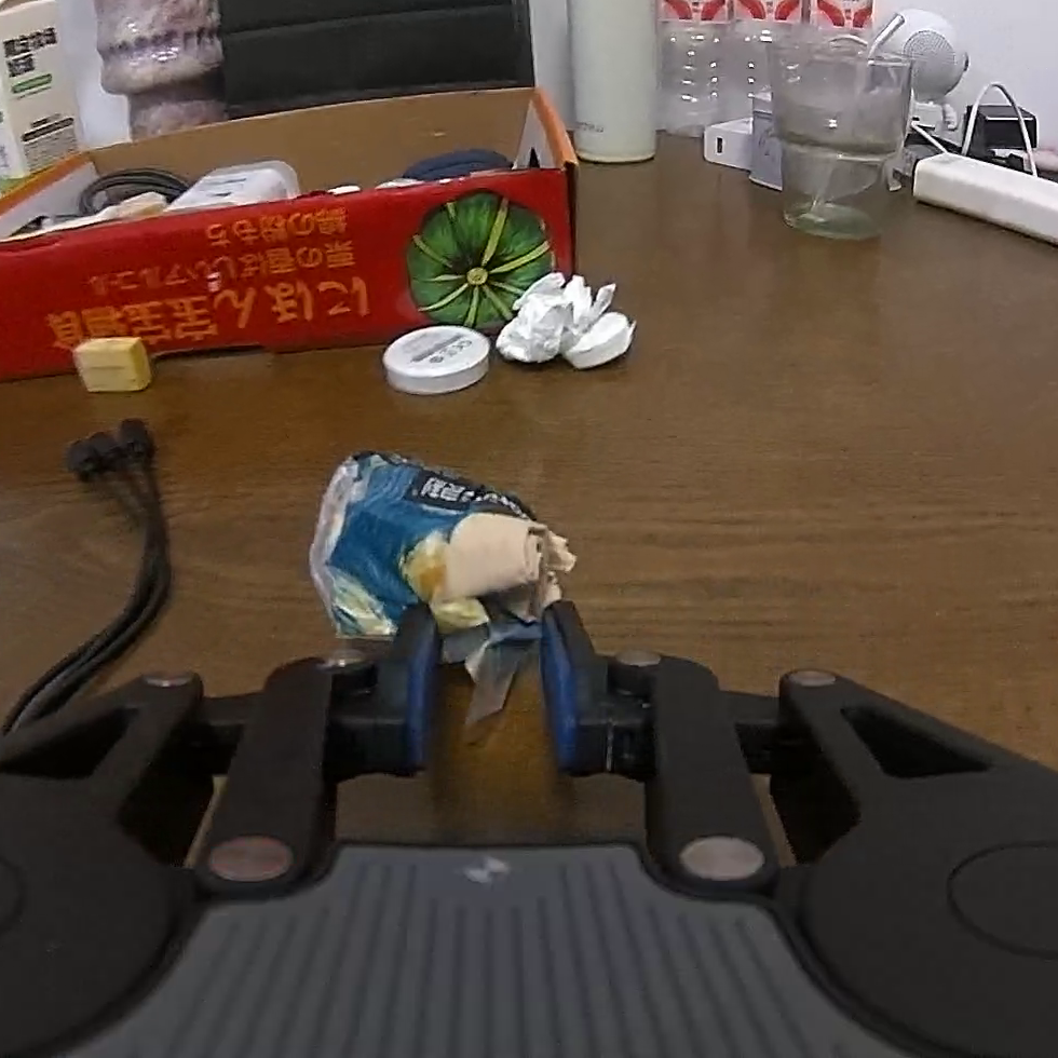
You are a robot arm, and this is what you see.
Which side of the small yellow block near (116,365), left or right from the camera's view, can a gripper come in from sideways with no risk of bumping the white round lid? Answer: Left
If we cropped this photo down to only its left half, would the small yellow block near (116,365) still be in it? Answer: Yes
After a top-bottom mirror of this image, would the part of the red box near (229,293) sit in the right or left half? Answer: Left
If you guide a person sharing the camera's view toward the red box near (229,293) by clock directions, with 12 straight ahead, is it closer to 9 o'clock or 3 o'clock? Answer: 9 o'clock
